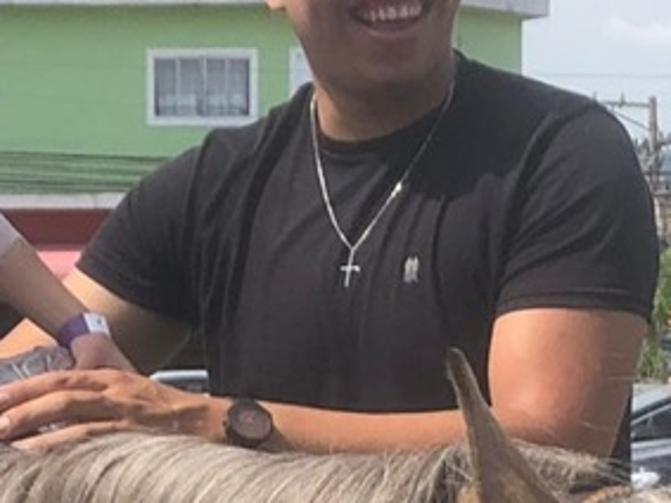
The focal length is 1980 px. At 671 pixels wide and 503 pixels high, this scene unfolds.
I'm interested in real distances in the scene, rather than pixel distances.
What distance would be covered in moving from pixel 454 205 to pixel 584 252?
0.22 m

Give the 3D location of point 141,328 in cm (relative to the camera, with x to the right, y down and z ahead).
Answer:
(-32, 13, 329)

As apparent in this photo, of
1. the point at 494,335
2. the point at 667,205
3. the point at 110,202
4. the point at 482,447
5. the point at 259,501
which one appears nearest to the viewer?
the point at 482,447

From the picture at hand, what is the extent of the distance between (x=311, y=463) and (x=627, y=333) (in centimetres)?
56

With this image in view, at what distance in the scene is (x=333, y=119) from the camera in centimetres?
298

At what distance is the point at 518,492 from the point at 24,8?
27.3 metres

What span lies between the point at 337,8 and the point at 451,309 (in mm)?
449

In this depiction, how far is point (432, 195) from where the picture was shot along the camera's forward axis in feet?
9.15

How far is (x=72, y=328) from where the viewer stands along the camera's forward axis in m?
3.04

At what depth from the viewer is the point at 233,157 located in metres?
3.15

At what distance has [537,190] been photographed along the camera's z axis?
8.82 ft

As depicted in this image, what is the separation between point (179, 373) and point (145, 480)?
39.8 feet

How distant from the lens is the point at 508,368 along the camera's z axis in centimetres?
255

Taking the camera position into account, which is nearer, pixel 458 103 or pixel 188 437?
pixel 188 437

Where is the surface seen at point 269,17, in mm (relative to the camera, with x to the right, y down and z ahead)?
(-975, -3445, 29187)

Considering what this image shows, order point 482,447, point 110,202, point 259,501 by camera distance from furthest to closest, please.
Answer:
point 110,202
point 259,501
point 482,447

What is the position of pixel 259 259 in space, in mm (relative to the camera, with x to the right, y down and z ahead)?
(-114, 13, 2988)

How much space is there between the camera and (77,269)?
11.1 ft

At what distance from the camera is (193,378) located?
46.8ft

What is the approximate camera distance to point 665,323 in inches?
1384

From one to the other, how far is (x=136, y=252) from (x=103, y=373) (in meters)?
0.72

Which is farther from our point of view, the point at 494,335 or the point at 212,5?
the point at 212,5

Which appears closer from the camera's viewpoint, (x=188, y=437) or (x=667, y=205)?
(x=188, y=437)
